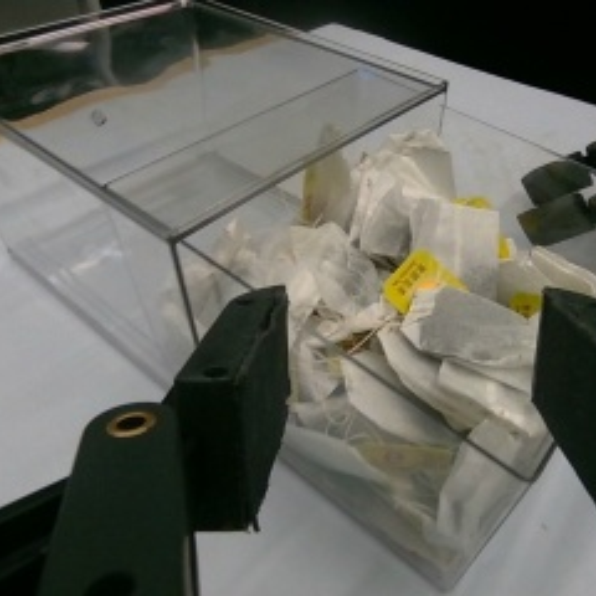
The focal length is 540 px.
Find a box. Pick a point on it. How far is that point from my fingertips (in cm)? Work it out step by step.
Where the fingertips would meet: pixel (406, 334), depth: about 11.4 cm
Box: pixel (167, 130), depth: about 36.2 cm
Forward = object depth - fingertip depth = 36.2 - 11.4 = 24.8 cm
Right of the fingertips: about -13.9 cm
Down from the fingertips: about -12.1 cm
Distance = sqrt(forward^2 + right^2 + down^2) = sqrt(24.8^2 + (-13.9)^2 + (-12.1)^2) = 30.9 cm
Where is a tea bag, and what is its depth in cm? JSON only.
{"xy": [458, 326], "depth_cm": 19.8}
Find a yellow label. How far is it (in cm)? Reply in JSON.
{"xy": [420, 274], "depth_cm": 22.1}
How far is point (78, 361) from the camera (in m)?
0.27
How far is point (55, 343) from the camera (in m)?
0.27
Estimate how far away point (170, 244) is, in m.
0.16
